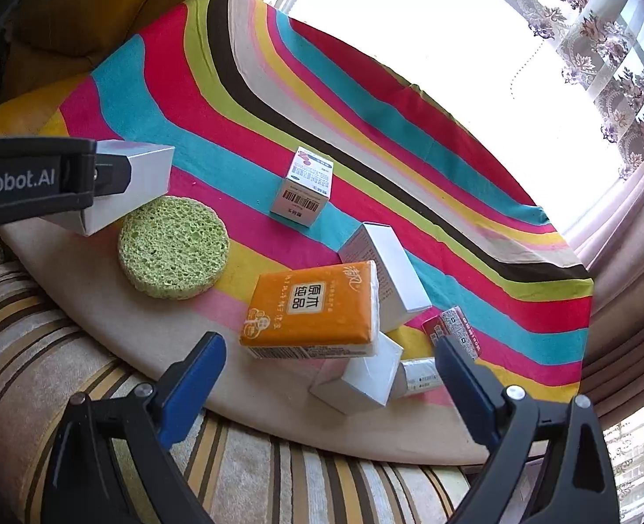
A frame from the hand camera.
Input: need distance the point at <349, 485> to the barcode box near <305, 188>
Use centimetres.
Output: 21 cm
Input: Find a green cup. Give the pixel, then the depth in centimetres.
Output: green cup not visible
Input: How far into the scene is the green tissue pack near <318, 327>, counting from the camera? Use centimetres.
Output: not in the image
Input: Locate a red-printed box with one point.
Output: <454, 327>
